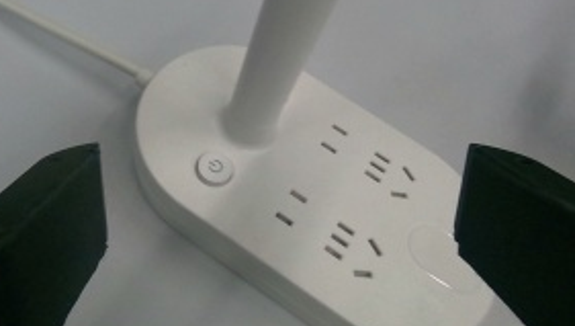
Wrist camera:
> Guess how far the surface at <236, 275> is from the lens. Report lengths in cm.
It's about 20.2 centimetres away.
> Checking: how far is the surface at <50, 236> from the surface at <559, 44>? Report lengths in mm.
roughly 394 millimetres
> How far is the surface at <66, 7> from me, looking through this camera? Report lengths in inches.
About 9.6 inches.
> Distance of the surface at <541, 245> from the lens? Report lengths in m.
0.082 metres from the camera.
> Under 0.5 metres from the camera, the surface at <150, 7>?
Yes
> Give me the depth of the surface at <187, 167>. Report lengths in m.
That's 0.187 metres.
